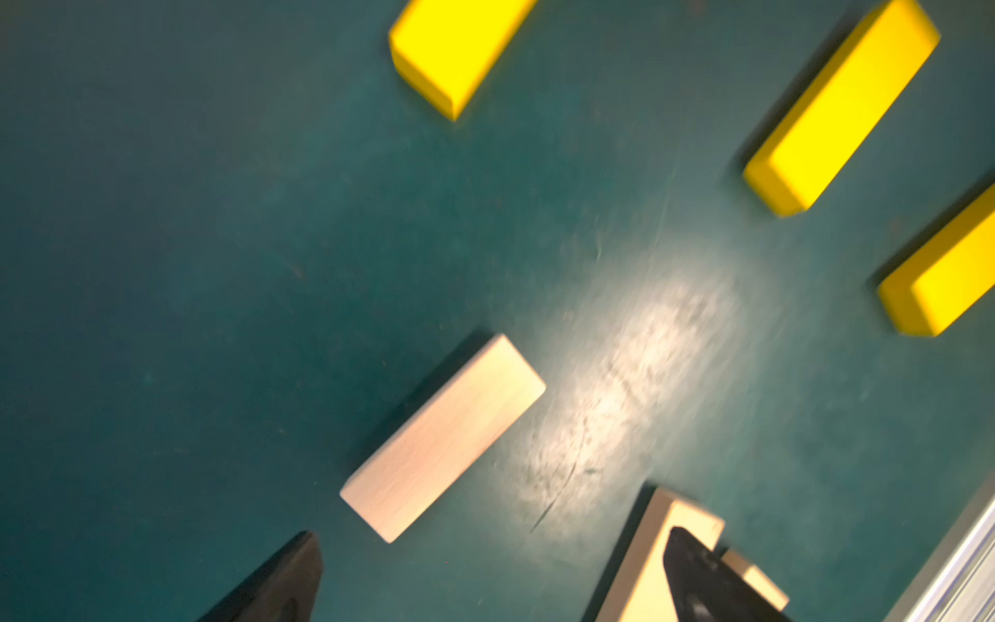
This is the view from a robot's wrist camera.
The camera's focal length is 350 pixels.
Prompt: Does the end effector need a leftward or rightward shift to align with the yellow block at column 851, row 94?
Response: right

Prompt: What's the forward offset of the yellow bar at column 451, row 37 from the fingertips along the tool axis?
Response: 93mm

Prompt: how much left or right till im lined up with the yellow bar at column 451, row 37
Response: left by 15mm

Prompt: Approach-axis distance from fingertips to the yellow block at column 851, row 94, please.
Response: 113mm

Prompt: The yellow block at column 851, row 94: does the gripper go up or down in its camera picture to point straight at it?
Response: up

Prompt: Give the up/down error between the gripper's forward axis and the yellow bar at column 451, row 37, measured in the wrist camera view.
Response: up by 117mm

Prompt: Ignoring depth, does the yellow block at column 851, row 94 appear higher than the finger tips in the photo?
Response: yes

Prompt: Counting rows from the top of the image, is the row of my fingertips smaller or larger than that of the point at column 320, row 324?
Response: larger

